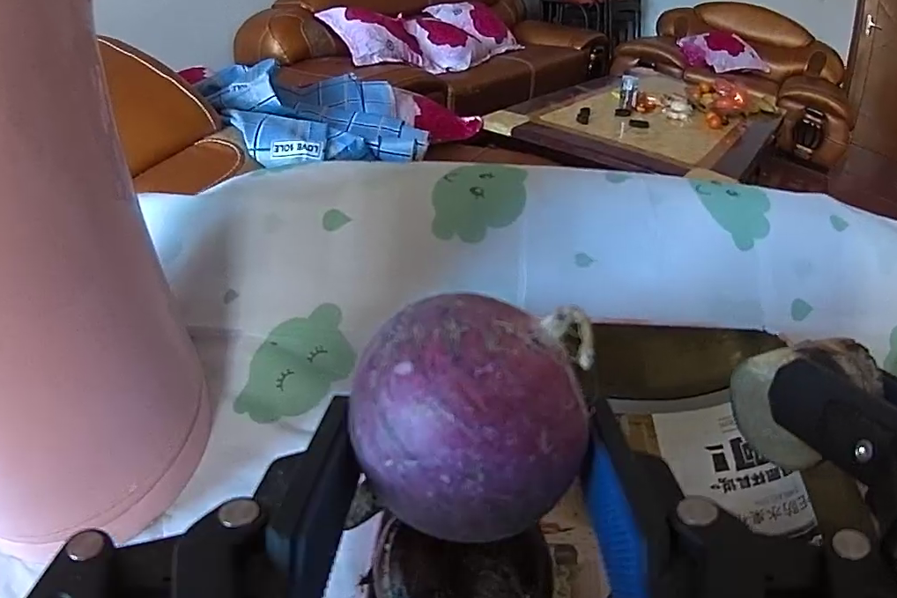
[request] Viewed from the camera, which direction does the tall pink kettle move if it trades places with the purple round fruit at column 466, row 400: right or left?
[reply] right
[request] From the camera's view, to catch the purple round fruit at column 466, row 400 before it topples sideways into the tall pink kettle, put the support on its left or right side?
[reply] left
